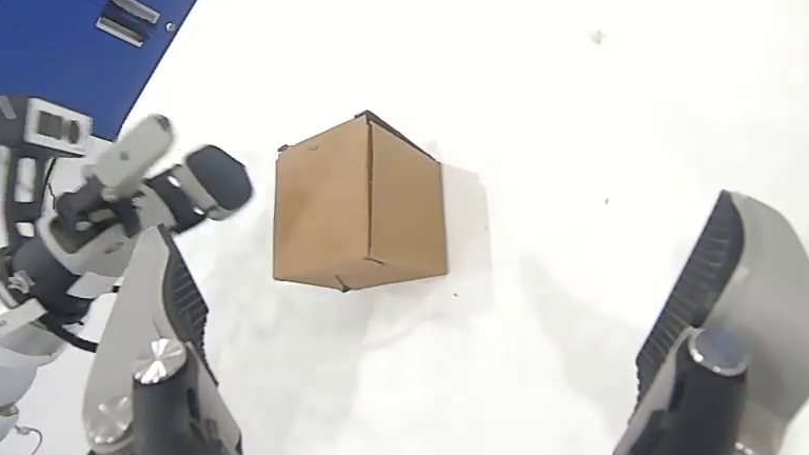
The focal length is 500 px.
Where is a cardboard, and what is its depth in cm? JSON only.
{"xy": [355, 193], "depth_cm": 28.7}
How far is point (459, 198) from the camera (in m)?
0.338
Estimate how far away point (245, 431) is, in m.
0.391
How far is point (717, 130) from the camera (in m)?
0.263
